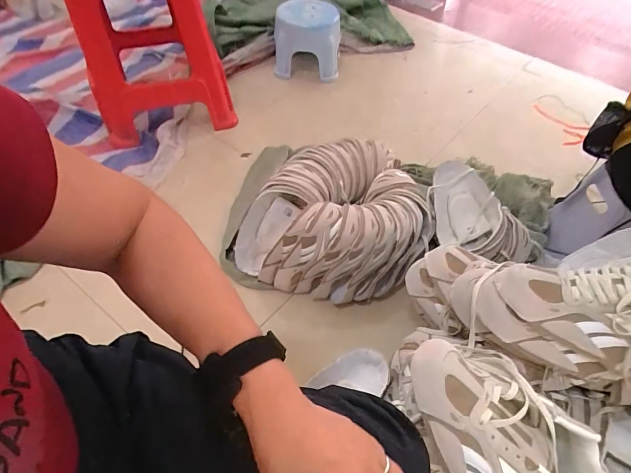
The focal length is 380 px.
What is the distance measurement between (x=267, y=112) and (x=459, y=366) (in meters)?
1.34

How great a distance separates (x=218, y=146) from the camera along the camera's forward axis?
3.800 feet

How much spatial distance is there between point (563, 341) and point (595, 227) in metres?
0.57

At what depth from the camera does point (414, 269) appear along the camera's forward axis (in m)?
0.70

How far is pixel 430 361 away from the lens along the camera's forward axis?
0.42 metres

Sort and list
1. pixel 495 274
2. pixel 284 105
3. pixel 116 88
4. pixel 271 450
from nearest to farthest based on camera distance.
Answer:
pixel 271 450
pixel 495 274
pixel 116 88
pixel 284 105

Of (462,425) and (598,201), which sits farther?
(598,201)

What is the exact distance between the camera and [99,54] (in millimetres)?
990

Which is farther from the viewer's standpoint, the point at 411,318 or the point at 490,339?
the point at 411,318

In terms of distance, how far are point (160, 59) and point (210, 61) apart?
0.39m

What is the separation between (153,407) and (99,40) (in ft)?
3.14

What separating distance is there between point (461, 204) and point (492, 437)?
63.4 centimetres

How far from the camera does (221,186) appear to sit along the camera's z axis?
3.820 feet

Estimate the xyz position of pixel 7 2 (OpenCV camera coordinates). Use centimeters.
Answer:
(-106.3, -80.7, 143.9)

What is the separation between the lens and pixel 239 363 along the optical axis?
384 mm

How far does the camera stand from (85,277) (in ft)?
2.79

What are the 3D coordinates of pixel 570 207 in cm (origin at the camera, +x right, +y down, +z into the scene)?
(65.9, -7.3, 95.5)

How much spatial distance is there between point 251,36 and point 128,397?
1235mm

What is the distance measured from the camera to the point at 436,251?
0.65m

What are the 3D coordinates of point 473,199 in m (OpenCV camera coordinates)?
(0.380, -0.087, 0.902)

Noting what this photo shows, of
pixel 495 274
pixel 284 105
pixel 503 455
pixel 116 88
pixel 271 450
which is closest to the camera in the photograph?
pixel 271 450

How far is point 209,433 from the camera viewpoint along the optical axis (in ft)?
1.13

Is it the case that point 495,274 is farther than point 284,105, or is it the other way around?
point 284,105
